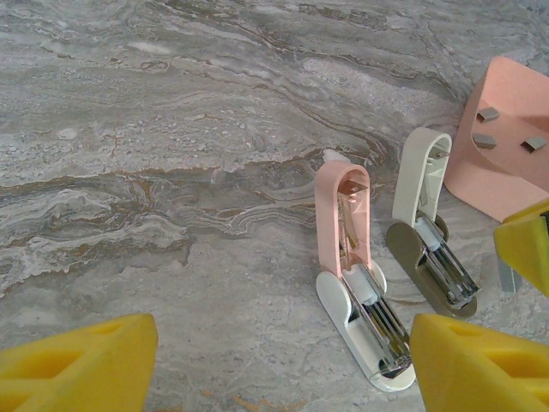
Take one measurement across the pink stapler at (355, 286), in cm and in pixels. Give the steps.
Actual size: about 11.2 cm
Endpoints: (325, 163), (381, 390)
Size in the image = sqrt((381 - 325)^2 + (390 - 163)^2) = 234 px
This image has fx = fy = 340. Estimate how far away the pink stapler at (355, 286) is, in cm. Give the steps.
Distance from the camera = focal length * actual size / size in the image = 340 * 11.2 / 234 = 16.3 cm
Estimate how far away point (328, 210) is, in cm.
15.6
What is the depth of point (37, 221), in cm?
17.3
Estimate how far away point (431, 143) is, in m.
0.169
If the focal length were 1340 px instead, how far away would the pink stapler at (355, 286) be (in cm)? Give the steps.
Distance from the camera = focal length * actual size / size in the image = 1340 * 11.2 / 234 = 64.1 cm
